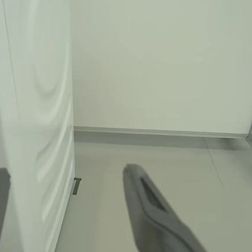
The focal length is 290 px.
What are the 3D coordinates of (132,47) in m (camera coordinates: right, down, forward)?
(0.016, -0.239, 0.921)

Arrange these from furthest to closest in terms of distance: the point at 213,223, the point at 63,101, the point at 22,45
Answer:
the point at 213,223 > the point at 63,101 > the point at 22,45

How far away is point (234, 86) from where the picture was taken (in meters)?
1.00

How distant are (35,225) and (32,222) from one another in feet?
0.08

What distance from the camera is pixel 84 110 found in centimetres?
101.2

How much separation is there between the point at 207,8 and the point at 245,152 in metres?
0.51

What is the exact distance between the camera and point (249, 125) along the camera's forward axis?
3.492 ft

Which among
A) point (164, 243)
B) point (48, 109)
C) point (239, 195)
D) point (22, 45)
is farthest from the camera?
point (239, 195)

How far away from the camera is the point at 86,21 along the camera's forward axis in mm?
876

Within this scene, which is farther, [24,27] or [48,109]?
[48,109]

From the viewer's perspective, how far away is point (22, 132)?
0.37 meters

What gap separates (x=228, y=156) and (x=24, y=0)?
90.6cm

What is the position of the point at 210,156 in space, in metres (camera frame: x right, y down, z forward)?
(0.281, 0.107, 1.072)

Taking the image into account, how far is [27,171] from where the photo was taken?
39.9 centimetres

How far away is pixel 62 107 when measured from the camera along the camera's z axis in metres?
0.62

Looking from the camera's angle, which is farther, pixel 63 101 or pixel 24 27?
pixel 63 101

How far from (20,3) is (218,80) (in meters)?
0.76

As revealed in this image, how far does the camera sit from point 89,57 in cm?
92.6

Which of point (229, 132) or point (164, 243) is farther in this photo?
point (229, 132)

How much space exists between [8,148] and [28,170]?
0.08m

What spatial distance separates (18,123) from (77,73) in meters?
0.61

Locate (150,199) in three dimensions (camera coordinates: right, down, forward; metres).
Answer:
(0.008, 0.025, 0.101)

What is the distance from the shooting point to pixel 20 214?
0.38 meters
